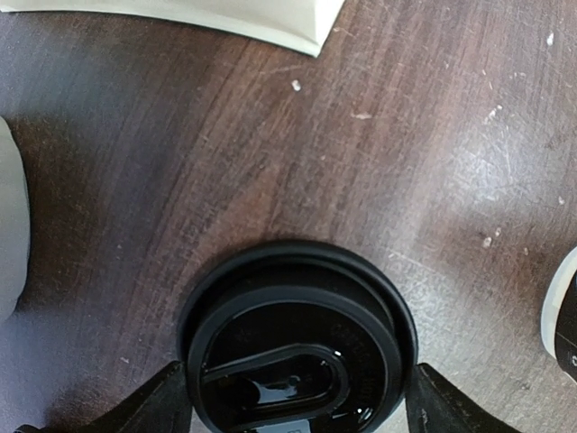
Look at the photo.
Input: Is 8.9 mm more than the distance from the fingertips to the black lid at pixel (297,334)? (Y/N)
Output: N
